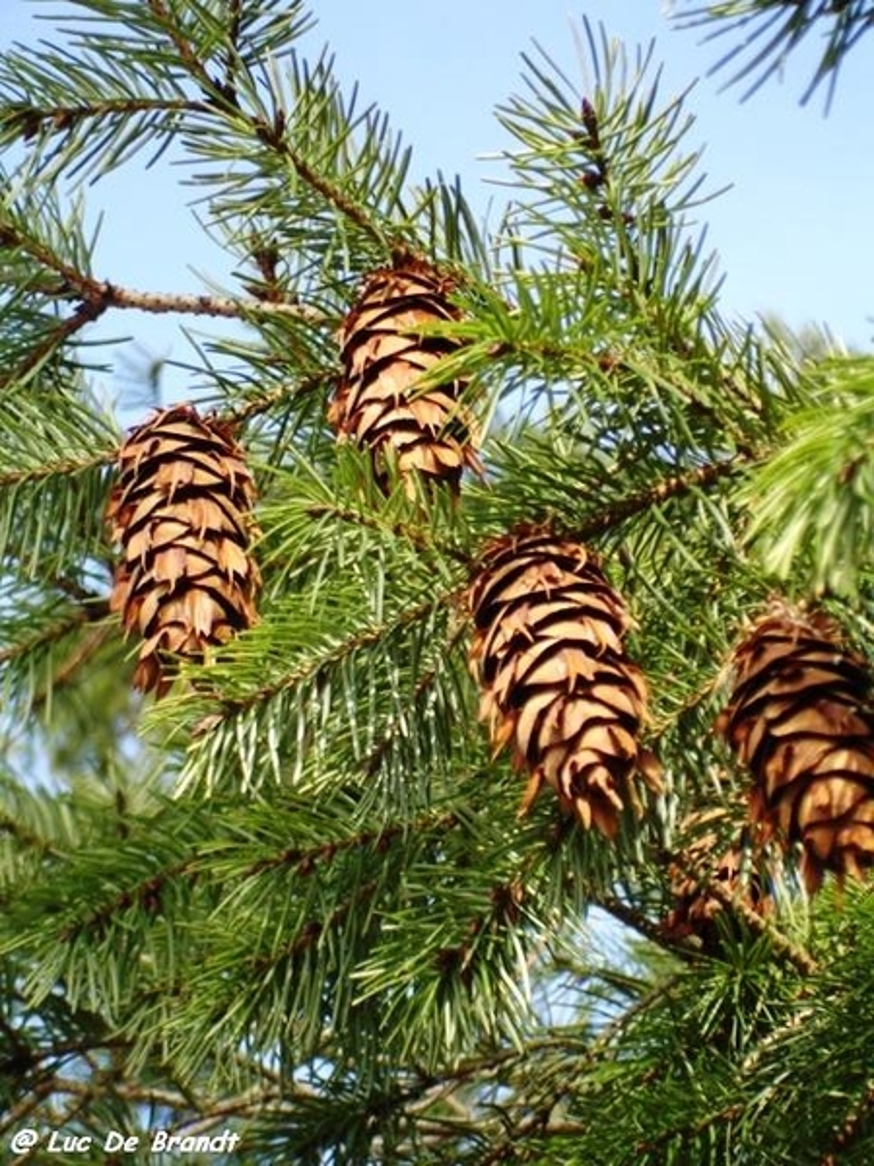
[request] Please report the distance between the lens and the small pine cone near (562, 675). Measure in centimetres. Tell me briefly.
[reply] The camera sees the small pine cone near (562, 675) at a depth of 61.3 centimetres.
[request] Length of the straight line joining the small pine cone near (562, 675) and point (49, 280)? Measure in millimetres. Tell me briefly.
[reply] Measured in 3D, the distance from the small pine cone near (562, 675) to point (49, 280) is 274 millimetres.
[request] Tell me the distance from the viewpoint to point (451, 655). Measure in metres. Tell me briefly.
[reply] The camera sees point (451, 655) at a depth of 0.678 metres.
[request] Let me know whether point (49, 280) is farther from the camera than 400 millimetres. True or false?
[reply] true
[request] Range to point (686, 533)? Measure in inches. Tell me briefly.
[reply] Point (686, 533) lies at roughly 26.4 inches from the camera.
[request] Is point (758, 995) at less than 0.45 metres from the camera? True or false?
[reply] false
